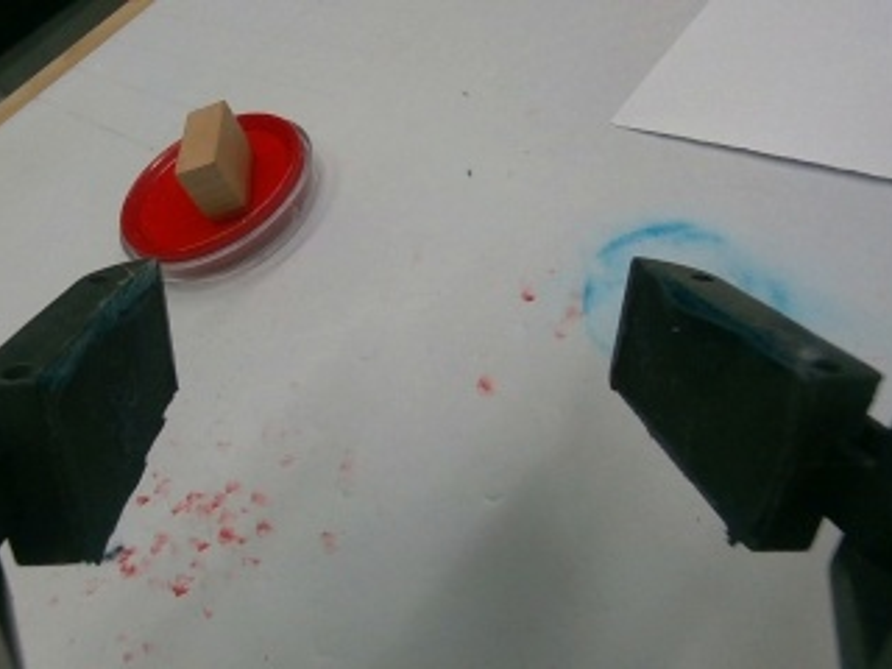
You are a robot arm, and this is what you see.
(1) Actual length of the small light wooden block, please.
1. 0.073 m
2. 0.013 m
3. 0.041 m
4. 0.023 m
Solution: 3.
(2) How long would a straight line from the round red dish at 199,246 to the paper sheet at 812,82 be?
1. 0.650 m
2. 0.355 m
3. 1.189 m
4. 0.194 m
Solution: 4.
